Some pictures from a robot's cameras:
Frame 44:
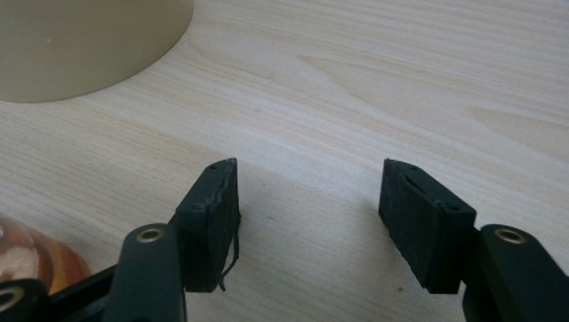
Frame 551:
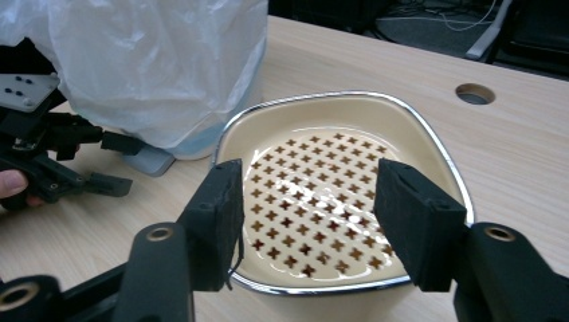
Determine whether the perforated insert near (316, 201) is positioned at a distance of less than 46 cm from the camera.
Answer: yes
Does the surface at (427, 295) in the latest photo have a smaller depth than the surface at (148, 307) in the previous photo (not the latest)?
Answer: no
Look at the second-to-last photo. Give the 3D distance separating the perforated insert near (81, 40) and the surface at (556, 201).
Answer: 20.2 cm
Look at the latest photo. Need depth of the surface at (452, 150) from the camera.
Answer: 33.7 cm
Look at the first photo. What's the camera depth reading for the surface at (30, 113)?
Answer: 13.6 cm
